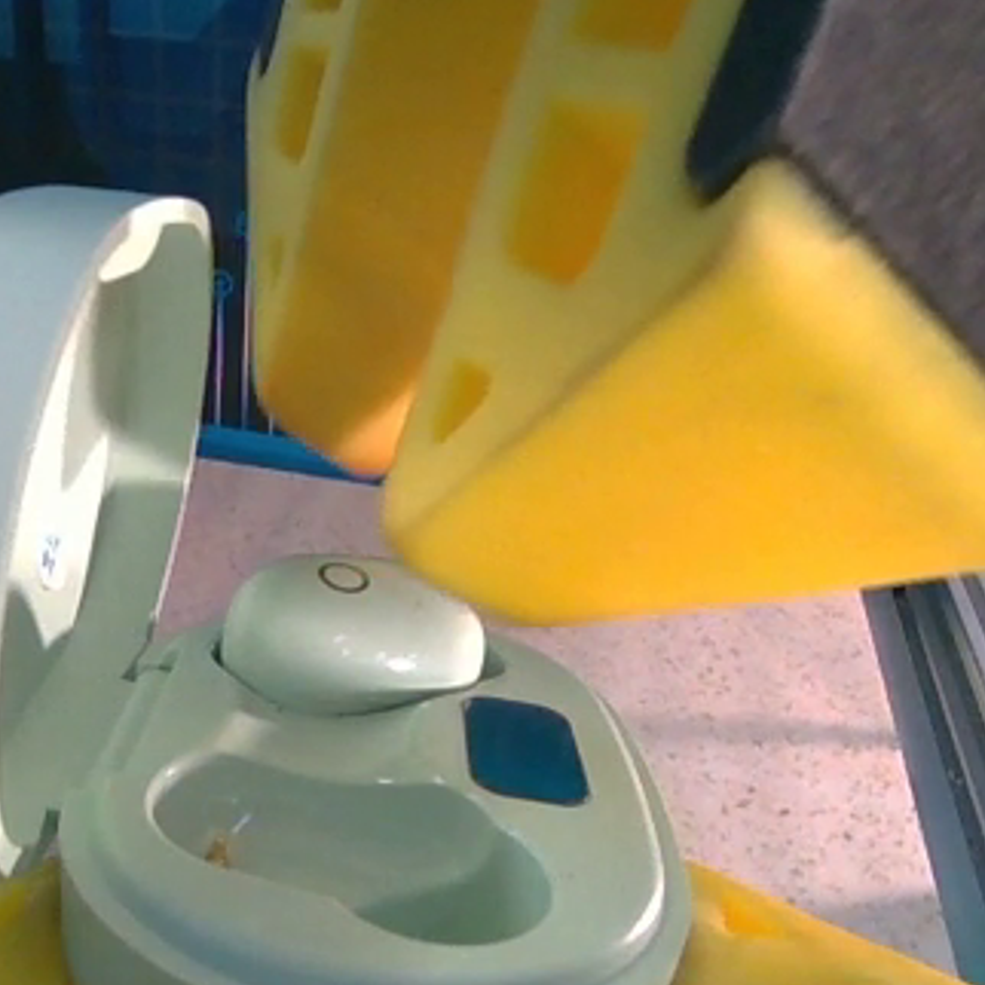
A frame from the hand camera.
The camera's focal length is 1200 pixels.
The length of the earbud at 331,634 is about 0.021 m.
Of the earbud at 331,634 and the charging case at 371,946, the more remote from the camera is the earbud.
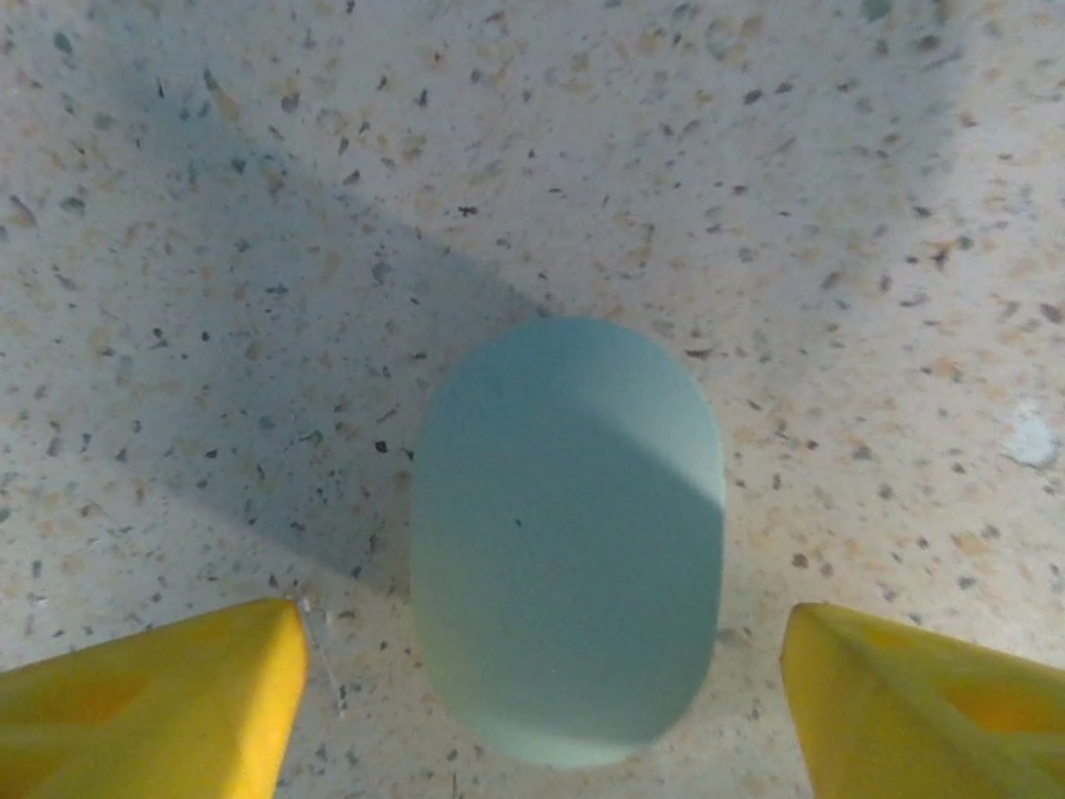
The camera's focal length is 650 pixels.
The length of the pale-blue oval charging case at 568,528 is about 0.059 m.
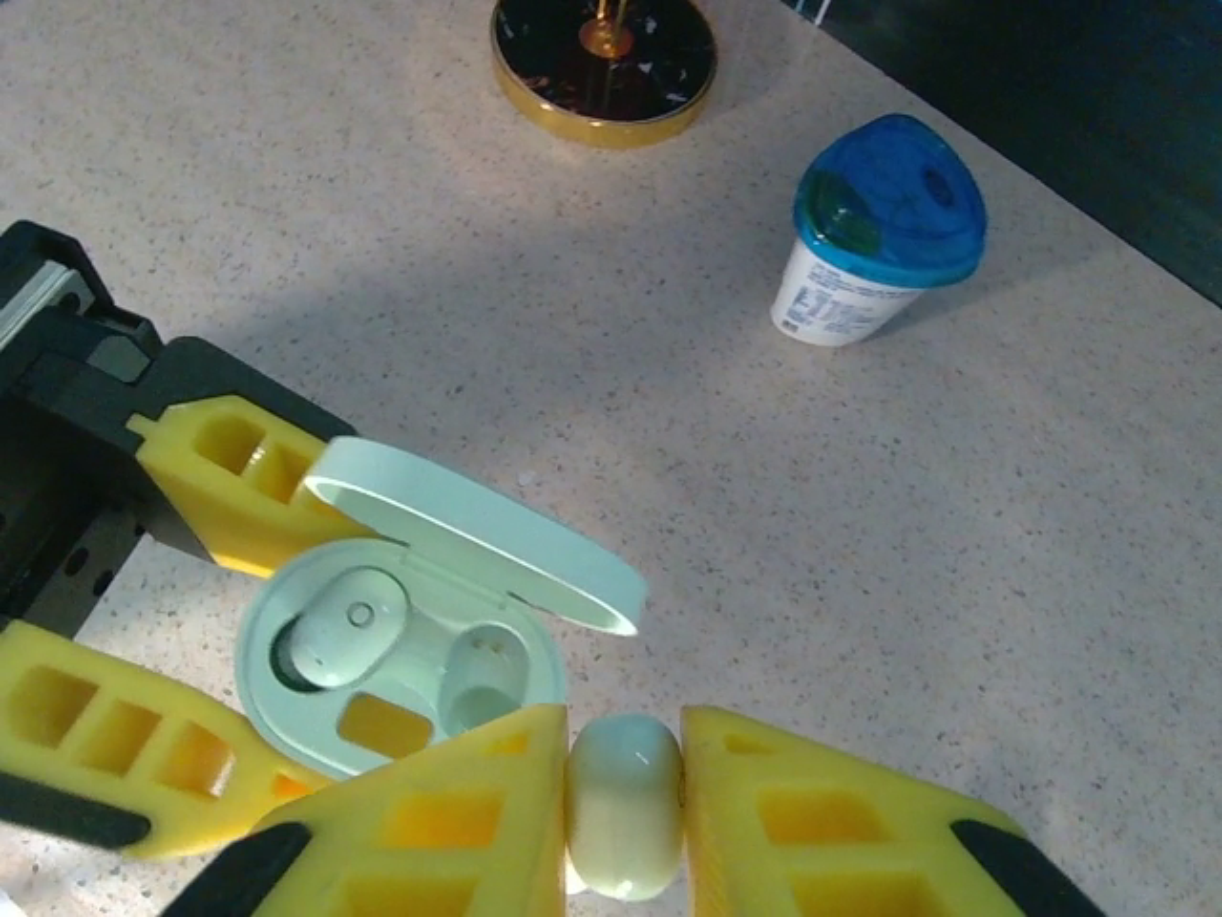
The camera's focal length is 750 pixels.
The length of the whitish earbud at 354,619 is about 0.025 m.
